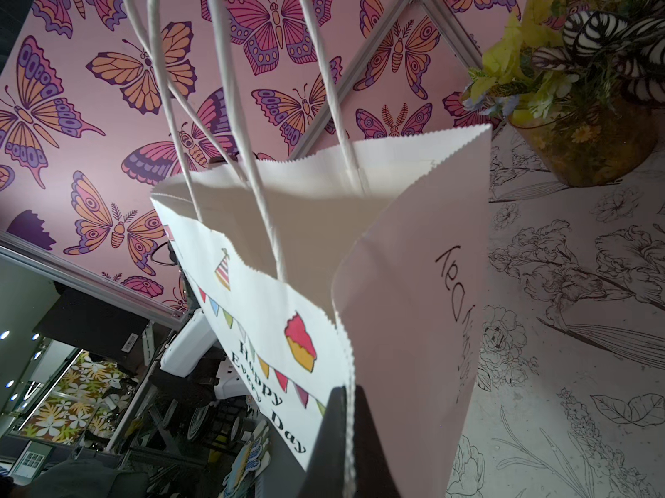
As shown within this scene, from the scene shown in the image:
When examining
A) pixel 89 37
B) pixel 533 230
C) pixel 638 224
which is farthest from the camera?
pixel 89 37

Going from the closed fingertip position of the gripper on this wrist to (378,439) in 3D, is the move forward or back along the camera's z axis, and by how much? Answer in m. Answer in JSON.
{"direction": "back", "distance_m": 0.025}

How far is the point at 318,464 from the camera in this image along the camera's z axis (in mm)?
65

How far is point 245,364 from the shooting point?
198mm

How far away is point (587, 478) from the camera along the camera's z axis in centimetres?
31.8

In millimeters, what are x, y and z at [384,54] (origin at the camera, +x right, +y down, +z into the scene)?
(128, -443, 672)

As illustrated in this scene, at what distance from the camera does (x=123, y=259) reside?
76.3 centimetres

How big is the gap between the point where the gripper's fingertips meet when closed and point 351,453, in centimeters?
2.5

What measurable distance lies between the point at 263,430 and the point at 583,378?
2.919 ft

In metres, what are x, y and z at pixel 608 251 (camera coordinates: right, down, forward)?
(0.416, 0.004, 0.400)

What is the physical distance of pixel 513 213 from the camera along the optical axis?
565 millimetres

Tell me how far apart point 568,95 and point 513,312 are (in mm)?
327

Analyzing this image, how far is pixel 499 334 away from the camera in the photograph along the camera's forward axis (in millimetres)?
476

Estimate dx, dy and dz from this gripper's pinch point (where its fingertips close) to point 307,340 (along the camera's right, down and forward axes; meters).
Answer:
(-0.016, -0.013, 0.025)

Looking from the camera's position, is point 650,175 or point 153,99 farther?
point 153,99

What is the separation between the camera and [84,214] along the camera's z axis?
0.706 m

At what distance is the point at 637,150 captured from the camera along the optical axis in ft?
1.332

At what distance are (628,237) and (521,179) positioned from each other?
23.8 centimetres

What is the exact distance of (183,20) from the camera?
0.596 metres

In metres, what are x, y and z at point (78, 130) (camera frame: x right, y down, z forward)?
(-0.556, -0.244, 0.641)

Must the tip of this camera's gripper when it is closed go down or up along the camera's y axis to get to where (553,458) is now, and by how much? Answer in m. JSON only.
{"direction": "down", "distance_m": 0.202}

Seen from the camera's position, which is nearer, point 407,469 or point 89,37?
point 407,469

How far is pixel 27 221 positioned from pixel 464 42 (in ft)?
3.669

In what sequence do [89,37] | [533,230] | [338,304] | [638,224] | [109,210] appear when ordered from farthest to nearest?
[109,210] → [89,37] → [533,230] → [638,224] → [338,304]

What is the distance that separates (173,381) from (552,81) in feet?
2.530

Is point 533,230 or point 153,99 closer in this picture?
point 533,230

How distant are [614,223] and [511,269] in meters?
0.159
